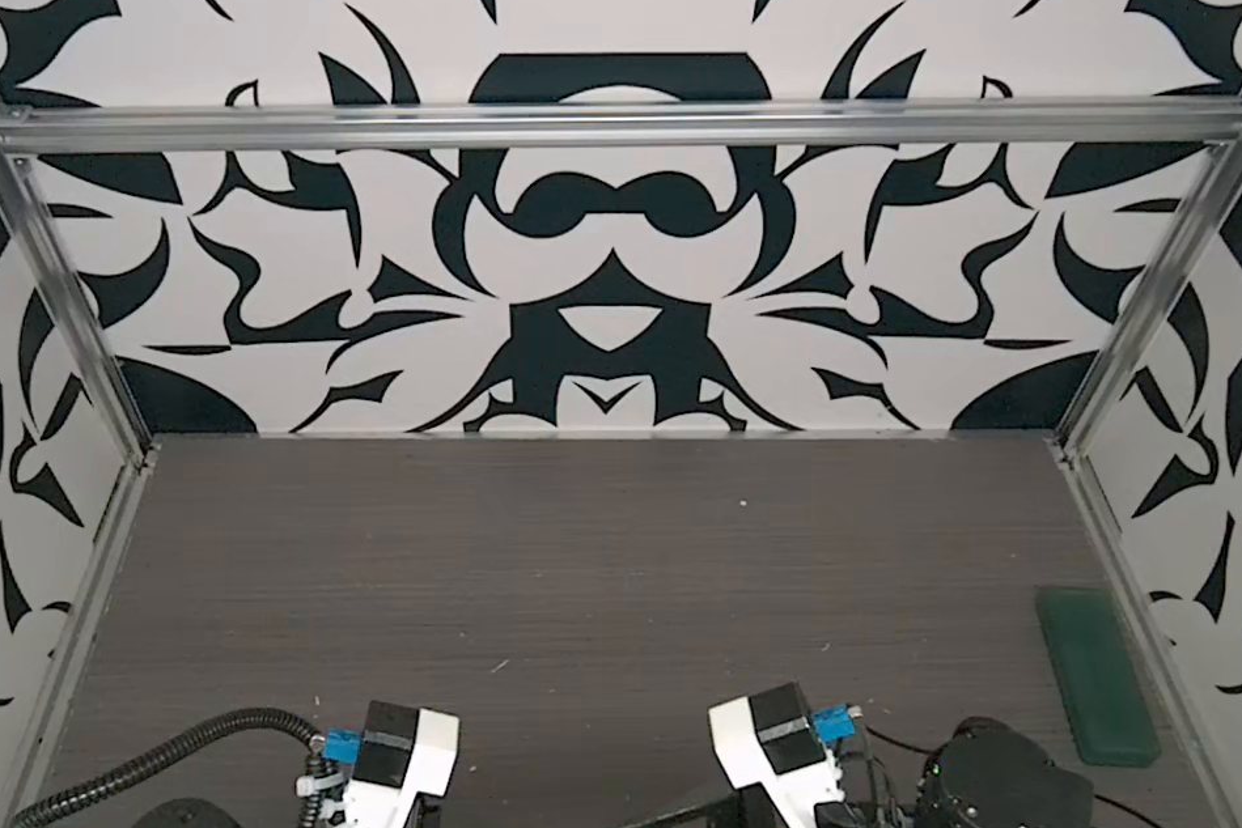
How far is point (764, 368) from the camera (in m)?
1.206
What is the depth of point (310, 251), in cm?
107.1
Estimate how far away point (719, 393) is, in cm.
122.8
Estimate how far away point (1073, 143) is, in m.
0.982
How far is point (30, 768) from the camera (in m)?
1.006
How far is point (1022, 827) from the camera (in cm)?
43.5
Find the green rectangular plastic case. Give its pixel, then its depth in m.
(1094, 652), 1.031 m
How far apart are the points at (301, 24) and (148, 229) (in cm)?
28.6
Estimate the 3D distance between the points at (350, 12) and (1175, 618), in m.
1.048
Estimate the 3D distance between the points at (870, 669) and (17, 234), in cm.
98.5
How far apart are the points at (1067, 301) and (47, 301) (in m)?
1.134
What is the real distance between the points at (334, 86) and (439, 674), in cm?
57.9
